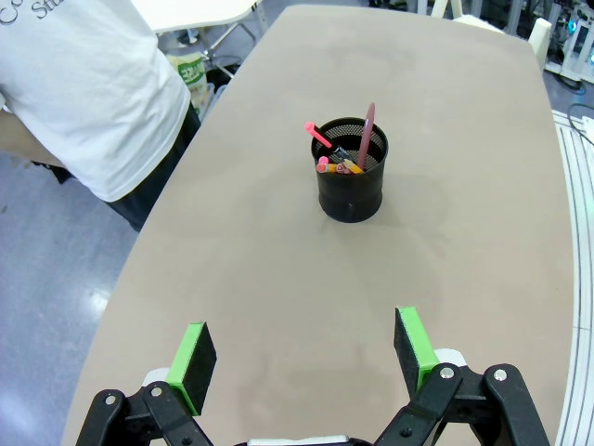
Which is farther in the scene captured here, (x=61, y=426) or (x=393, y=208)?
(x=61, y=426)

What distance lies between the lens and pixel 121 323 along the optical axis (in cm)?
39.9

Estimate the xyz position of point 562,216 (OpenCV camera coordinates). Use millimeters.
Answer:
(375, -23, 374)

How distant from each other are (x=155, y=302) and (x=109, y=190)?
12.98 inches

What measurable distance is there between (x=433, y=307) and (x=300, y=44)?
0.56 m

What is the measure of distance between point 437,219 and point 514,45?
1.726ft

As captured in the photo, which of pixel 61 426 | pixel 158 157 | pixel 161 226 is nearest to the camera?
pixel 161 226

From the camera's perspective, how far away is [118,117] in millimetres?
524

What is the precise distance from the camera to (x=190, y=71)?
60.24 inches

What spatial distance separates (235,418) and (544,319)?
1.250 feet

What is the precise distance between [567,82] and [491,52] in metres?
1.92

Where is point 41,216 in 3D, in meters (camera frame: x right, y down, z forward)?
(-1.773, -0.105, 1.838)

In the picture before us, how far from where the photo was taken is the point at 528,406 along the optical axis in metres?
0.07

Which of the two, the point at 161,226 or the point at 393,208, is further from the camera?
the point at 161,226

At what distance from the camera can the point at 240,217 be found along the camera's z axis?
0.45m

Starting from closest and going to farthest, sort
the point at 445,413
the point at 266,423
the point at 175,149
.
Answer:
1. the point at 445,413
2. the point at 266,423
3. the point at 175,149

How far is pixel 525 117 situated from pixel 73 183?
2404 mm

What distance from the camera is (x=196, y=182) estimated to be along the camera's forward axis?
485 mm

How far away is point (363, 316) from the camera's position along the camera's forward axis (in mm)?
364

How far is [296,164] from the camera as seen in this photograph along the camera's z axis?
0.47m

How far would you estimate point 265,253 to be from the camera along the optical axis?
1.369ft

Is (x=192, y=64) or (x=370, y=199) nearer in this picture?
(x=370, y=199)

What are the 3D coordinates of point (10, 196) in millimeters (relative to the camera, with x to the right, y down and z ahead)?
(-2372, -293, 2029)
